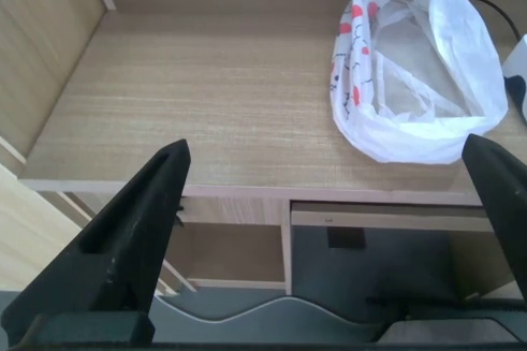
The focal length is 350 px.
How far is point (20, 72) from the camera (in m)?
0.409
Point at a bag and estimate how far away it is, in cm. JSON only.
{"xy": [419, 94], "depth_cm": 48.1}
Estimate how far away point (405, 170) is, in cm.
41.7
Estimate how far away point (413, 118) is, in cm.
35.4
